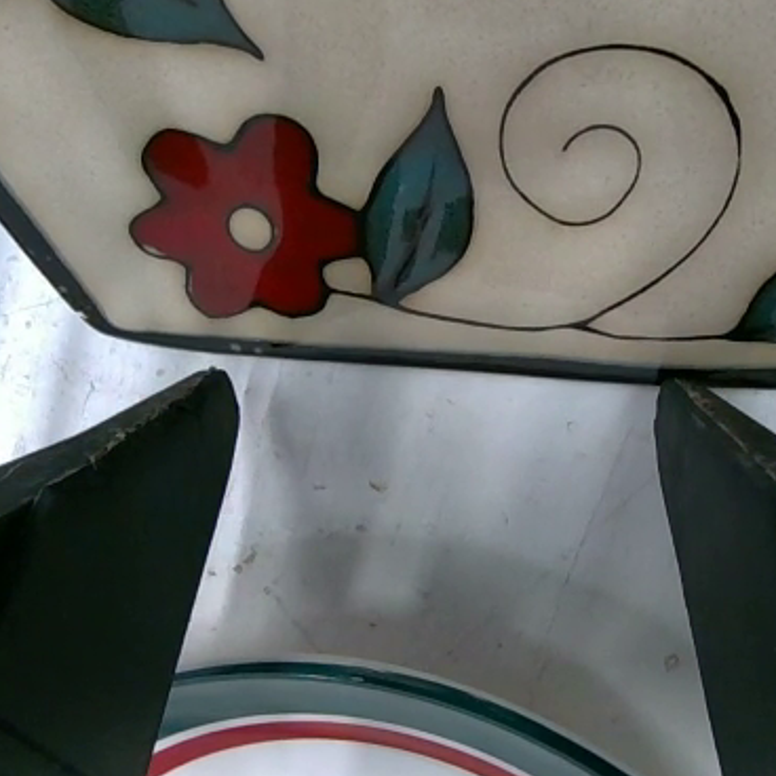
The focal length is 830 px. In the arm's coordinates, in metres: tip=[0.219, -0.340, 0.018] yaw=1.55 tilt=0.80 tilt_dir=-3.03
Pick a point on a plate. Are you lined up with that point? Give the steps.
Plate: pixel (268, 730)
Going straight down, the gripper lands at: (450, 384)
Error right in the picture ≈ -0.035 m
Error up in the picture ≈ -0.068 m
Picture right, in the arm's axes = (cos(yaw), sin(yaw)) = (cos(1.55), sin(1.55)) = (0.021, 1.000)
Picture up, in the arm's axes = (-sin(yaw), cos(yaw)) = (-1.000, 0.021)
Move = error right * picture right + error up * picture up = -0.035 * (0.021, 1.000) + (-0.068) * (-1.000, 0.021) = (0.067, -0.036) m
Goal = tip + move = (0.219, -0.340) + (0.067, -0.036) = (0.286, -0.376) m
Length of the move = sqrt(0.067^2 + (-0.036)^2) = 0.076 m
Lined up (within 0.02 m)? 0.076 >= 0.02, so no
